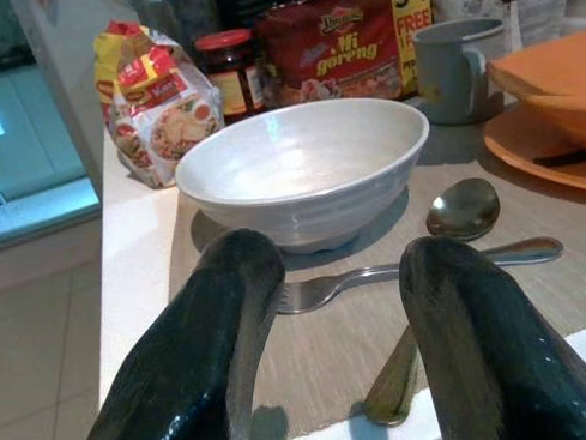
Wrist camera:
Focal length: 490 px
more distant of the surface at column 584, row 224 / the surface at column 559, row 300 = The surface at column 584, row 224.
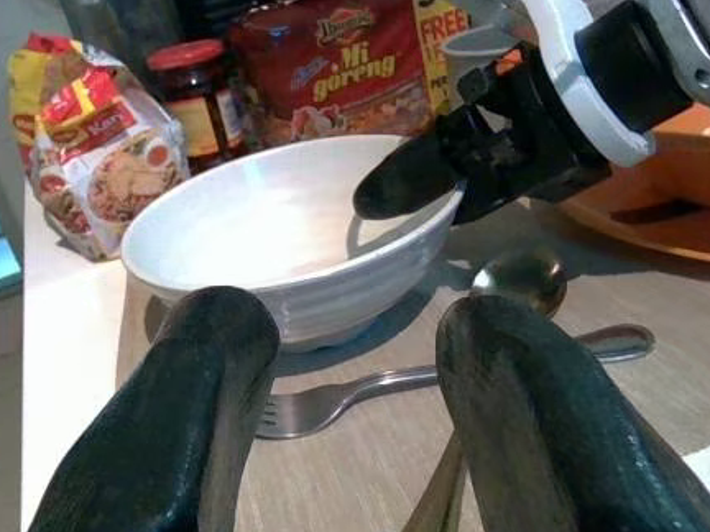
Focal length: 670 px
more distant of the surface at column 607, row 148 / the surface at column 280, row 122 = The surface at column 280, row 122.
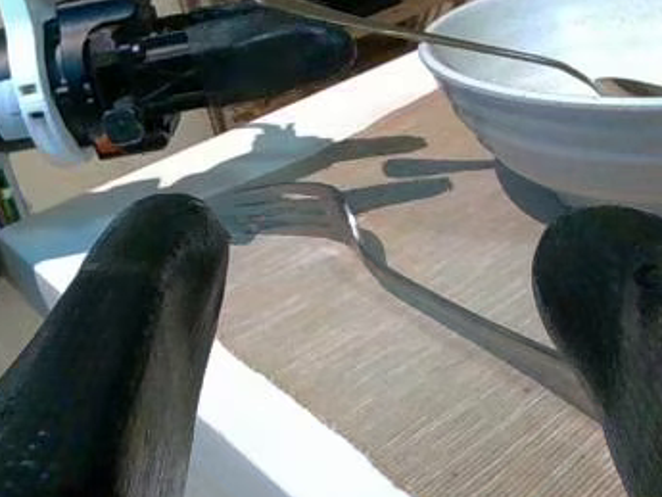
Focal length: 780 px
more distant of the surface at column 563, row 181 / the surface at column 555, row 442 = The surface at column 563, row 181.
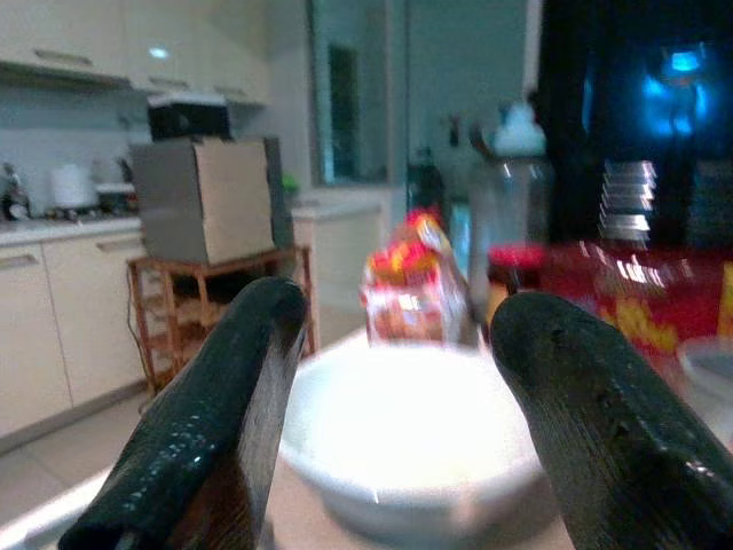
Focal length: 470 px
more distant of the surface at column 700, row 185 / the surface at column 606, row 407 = The surface at column 700, row 185.
